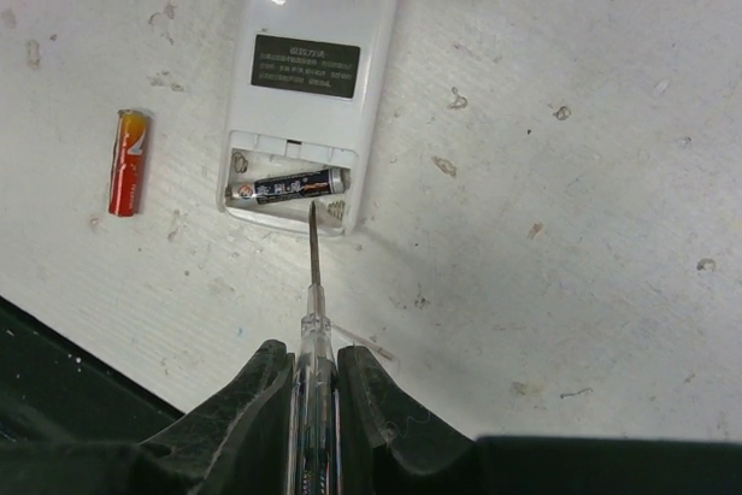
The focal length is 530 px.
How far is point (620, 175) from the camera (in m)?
0.190
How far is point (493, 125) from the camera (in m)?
0.193
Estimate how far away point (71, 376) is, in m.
0.252
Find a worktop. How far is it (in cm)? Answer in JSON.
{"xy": [602, 241], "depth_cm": 19.6}
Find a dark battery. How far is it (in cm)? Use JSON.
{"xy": [292, 186], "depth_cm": 19.7}
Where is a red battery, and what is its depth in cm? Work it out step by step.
Location: (128, 163)
Edges: (121, 216), (135, 111)
Size in the image = sqrt((135 - 121)^2 + (216 - 111)^2) = 106 px
Physical size: about 4.3 cm
Distance from the camera = focal length * physical size / size in the image = 530 * 4.3 / 106 = 21.5 cm
